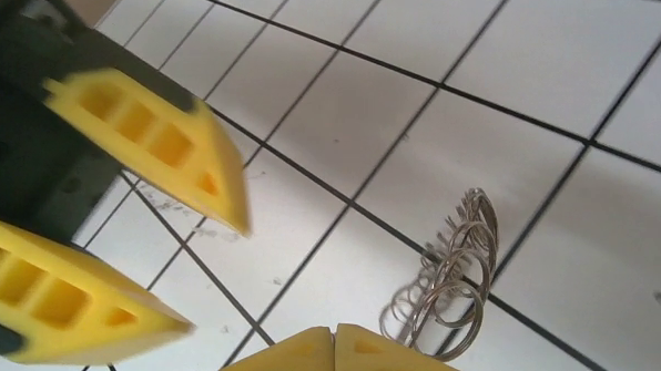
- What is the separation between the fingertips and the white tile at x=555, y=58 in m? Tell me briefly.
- 0.249m away.
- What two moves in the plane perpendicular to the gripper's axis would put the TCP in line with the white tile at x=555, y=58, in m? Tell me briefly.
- Move 0.138m to the right and 0.026m up.
